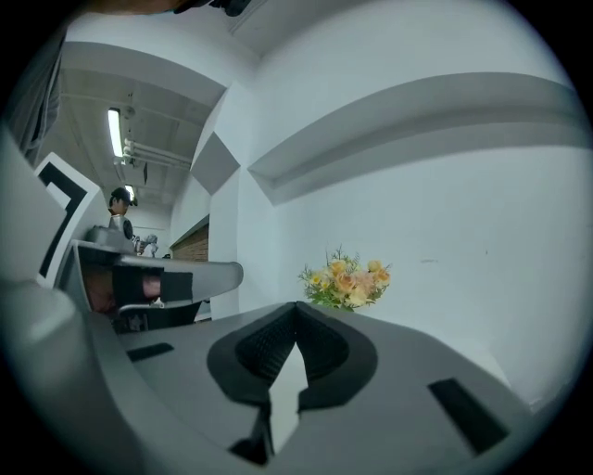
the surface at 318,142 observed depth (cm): 45.5
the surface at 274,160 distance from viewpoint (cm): 55.0
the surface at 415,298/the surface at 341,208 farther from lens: surface at 341,208
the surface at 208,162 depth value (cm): 60.2
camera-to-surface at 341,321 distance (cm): 7.3
